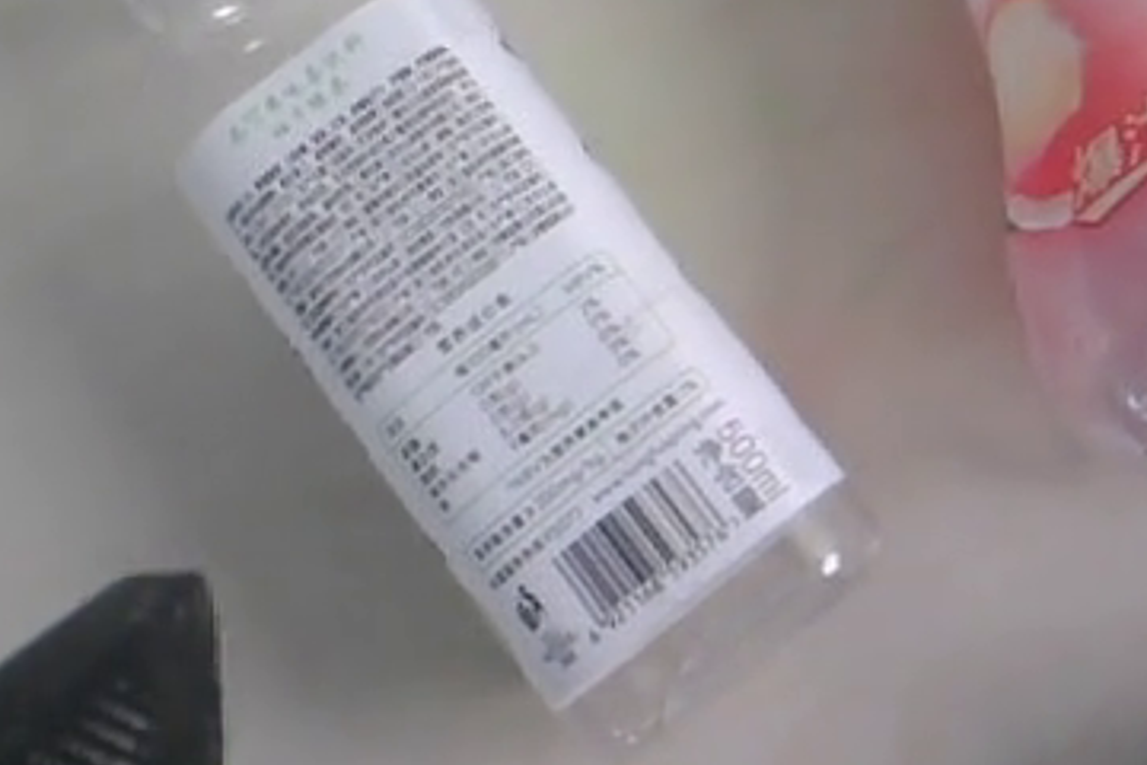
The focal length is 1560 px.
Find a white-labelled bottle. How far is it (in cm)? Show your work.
Position in the image: (603, 460)
Opposite edges: (303, 361), (583, 151)
Span in the image = sqrt((583 - 303)^2 + (361 - 151)^2) = 350 px
Physical span: about 5.8 cm
Depth = focal length * physical span / span in the image = 1560 * 5.8 / 350 = 25.9 cm
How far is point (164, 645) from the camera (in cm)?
10.6
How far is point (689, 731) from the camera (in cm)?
29.8
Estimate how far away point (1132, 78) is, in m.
0.25
